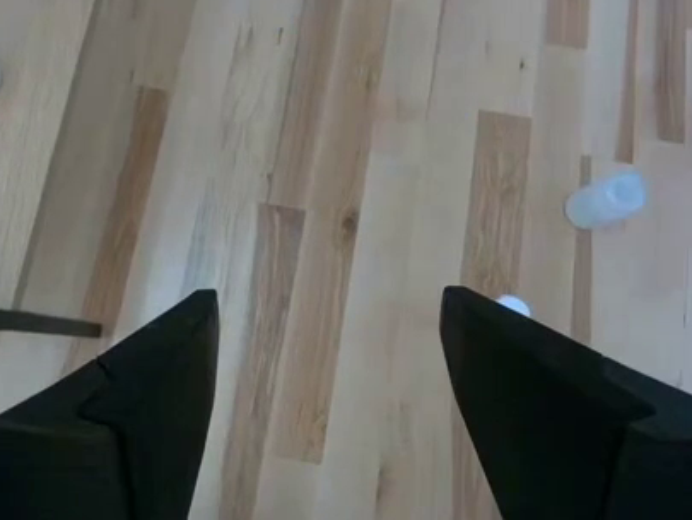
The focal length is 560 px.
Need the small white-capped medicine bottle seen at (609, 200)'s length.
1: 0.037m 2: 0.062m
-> 2: 0.062m
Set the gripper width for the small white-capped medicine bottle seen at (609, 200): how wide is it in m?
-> 0.032m
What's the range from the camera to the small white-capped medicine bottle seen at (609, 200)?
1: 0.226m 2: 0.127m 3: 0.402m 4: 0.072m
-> 3: 0.402m
